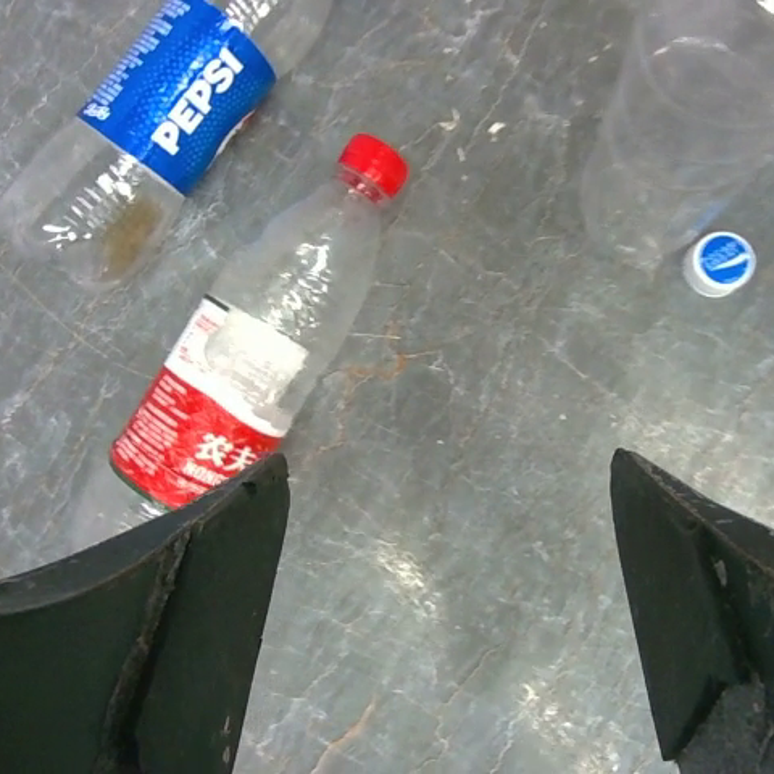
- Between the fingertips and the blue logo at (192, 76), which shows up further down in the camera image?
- the fingertips
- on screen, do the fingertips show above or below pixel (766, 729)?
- above
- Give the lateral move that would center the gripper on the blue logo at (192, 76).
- left: 0.117 m
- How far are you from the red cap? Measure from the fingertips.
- 0.189 m
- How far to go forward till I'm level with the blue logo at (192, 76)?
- 0.210 m
